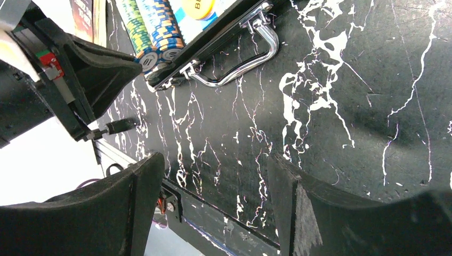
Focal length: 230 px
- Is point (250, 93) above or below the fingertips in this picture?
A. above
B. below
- A
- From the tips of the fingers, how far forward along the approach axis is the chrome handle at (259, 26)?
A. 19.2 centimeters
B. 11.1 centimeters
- B
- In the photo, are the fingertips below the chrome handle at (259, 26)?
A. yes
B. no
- A
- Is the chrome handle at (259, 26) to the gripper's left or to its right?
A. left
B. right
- B
